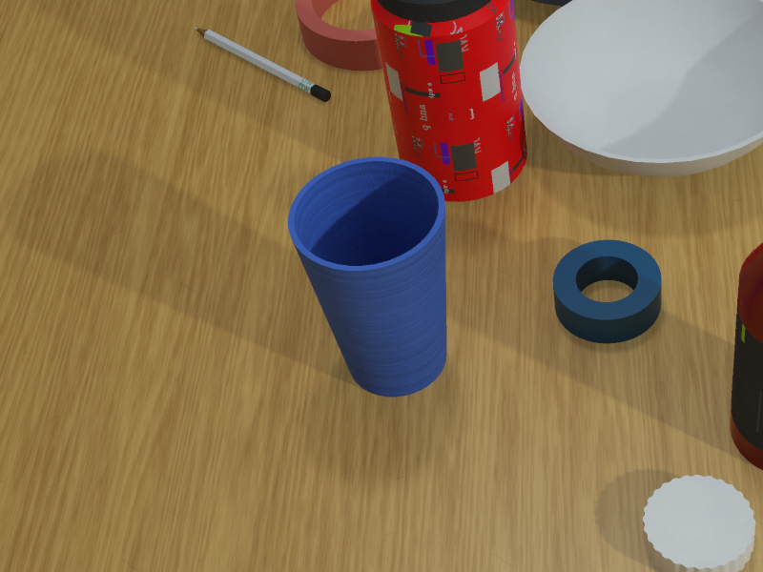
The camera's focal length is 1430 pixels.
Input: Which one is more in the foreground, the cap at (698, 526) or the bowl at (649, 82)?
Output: cap
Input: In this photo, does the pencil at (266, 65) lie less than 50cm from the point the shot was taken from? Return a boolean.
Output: False
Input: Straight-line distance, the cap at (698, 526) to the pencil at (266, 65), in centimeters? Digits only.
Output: 43.1
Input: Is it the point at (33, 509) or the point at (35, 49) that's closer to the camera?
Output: point at (33, 509)
